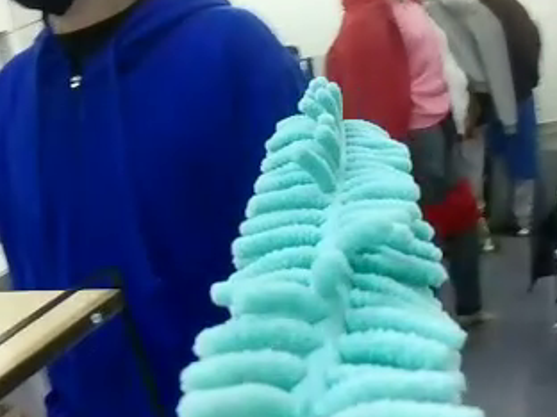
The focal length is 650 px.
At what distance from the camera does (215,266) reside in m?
0.705

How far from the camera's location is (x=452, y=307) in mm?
2626

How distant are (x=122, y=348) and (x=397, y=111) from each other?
5.681 feet

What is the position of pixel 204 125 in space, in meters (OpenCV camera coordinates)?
(-0.078, -0.087, 0.667)

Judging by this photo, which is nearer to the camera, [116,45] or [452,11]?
[116,45]

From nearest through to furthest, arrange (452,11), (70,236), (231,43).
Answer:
(231,43) → (70,236) → (452,11)

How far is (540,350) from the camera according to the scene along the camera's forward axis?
225.5 centimetres

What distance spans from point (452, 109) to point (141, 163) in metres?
1.858

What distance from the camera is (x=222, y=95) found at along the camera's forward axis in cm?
66.7

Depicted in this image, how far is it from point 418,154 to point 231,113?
1.771 metres

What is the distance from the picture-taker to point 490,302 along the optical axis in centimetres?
272.4

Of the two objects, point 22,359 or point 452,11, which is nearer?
point 22,359

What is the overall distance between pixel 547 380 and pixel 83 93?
192.3 cm

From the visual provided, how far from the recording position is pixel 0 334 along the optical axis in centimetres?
44.3

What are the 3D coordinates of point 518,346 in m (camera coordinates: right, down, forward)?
(0.921, 0.531, 2.311)

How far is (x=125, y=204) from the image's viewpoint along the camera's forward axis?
0.688 metres

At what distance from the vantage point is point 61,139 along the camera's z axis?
72.8 centimetres

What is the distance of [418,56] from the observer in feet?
7.500

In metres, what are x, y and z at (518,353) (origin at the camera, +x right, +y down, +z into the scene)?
(0.910, 0.552, 2.279)

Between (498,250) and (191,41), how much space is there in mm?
2885

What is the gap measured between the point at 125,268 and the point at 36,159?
0.600 ft

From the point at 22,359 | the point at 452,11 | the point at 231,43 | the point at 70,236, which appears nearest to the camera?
the point at 22,359

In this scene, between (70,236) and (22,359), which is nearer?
(22,359)
